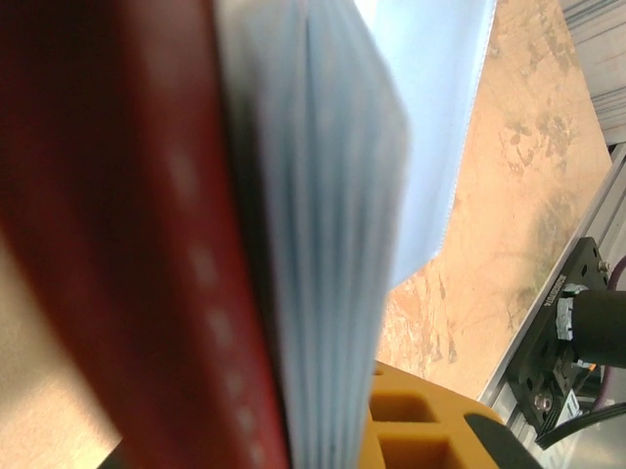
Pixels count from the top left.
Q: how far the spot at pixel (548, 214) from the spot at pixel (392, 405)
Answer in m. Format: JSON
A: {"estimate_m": 0.353}
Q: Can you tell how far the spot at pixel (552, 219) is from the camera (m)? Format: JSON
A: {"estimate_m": 0.354}
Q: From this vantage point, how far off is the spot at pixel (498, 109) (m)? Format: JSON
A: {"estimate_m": 0.317}
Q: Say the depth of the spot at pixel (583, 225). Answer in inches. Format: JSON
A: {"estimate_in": 15.5}
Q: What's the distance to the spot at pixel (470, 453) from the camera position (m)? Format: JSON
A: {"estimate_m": 0.052}
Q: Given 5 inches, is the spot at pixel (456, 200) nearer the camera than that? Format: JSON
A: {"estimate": false}
